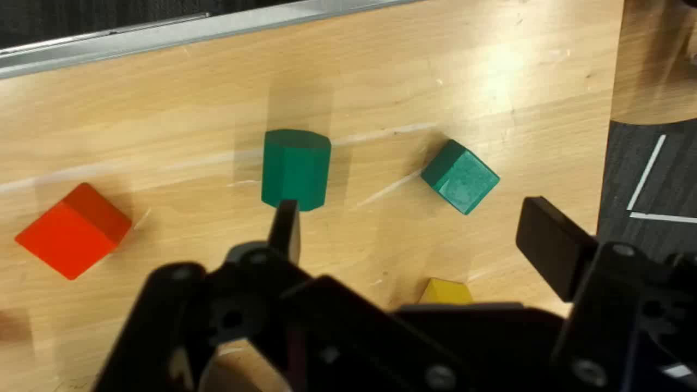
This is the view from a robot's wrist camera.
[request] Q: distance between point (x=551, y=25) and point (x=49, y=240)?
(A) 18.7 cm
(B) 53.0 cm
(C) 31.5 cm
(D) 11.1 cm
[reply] C
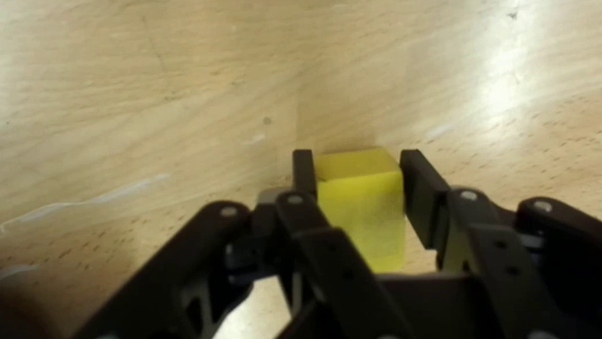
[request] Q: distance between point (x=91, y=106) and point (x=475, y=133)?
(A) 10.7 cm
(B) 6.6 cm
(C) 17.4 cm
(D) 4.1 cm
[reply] C
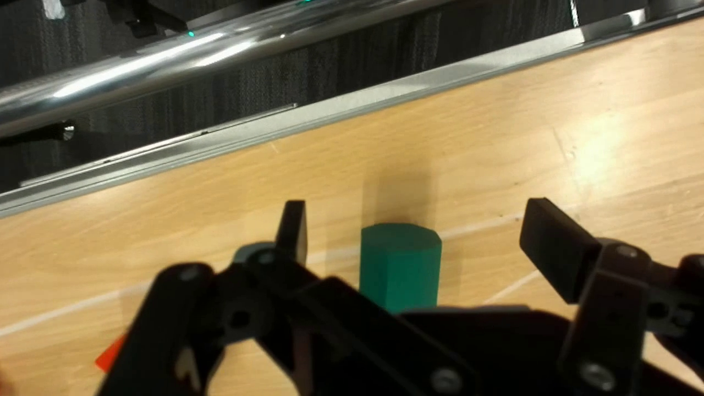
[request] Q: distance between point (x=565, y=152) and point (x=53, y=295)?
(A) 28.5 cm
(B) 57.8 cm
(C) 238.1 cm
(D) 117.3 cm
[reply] A
